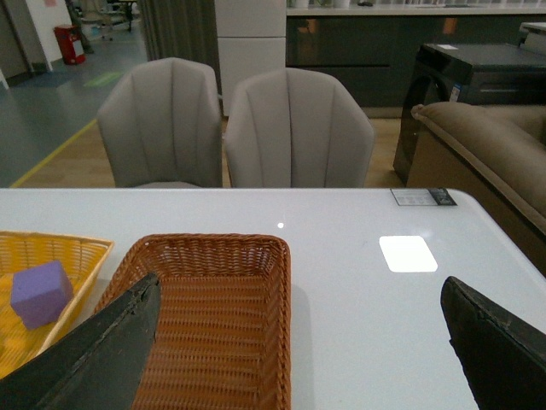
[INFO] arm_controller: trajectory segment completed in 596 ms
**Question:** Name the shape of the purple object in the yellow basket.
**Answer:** Roughly a cube

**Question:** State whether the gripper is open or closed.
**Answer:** The gripper is open, with its two dark fingers wide apart.

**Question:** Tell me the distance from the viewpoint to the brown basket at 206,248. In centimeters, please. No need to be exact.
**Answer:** 55cm

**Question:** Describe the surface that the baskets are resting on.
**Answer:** The baskets are on a smooth white tabletop.

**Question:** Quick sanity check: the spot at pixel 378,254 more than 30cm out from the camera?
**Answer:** yes

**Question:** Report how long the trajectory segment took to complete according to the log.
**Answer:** The trajectory segment took 596 ms to complete.

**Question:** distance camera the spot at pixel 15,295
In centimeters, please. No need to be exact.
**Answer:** 45cm

